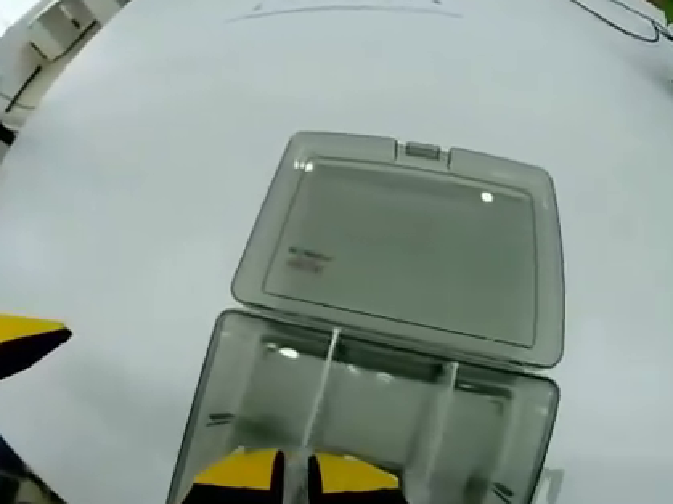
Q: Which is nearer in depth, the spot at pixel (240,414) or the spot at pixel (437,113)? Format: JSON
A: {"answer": "spot at pixel (240,414)"}
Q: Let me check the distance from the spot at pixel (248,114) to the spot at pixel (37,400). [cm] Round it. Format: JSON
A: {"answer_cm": 32}
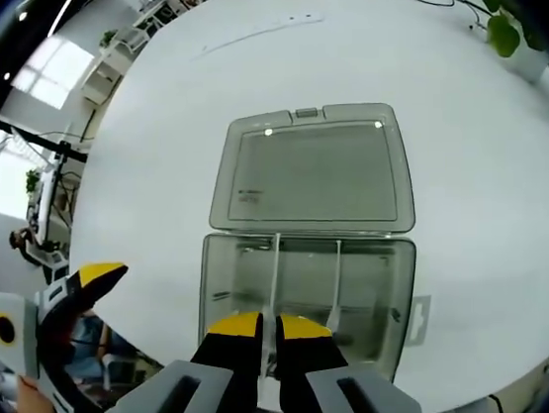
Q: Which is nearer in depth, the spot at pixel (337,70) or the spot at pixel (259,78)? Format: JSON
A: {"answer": "spot at pixel (337,70)"}
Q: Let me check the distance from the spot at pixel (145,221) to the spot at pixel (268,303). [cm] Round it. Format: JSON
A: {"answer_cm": 22}
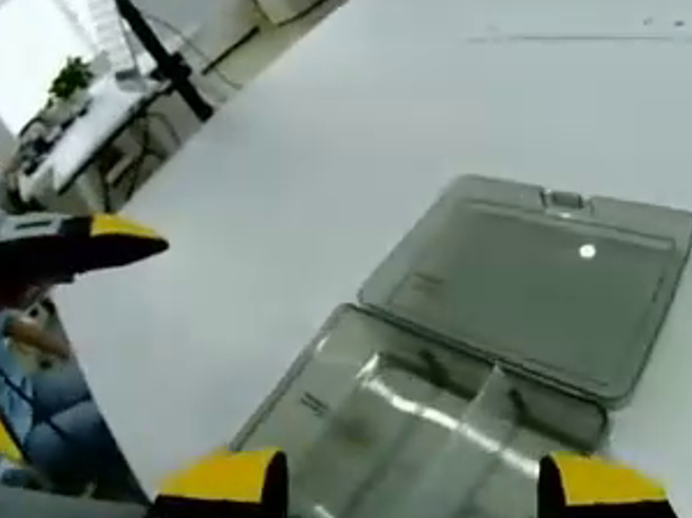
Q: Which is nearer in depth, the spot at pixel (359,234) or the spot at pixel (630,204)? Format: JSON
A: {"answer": "spot at pixel (630,204)"}
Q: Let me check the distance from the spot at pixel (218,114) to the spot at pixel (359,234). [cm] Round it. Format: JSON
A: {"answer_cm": 55}
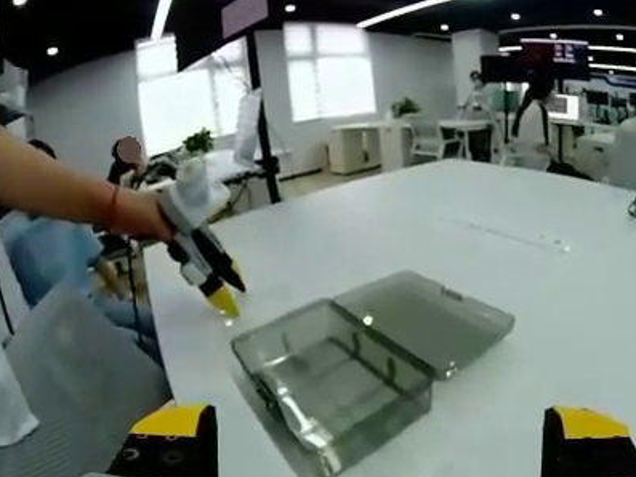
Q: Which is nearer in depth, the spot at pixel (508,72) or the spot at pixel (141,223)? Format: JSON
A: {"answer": "spot at pixel (141,223)"}
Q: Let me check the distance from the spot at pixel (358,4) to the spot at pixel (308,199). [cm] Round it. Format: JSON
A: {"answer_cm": 525}
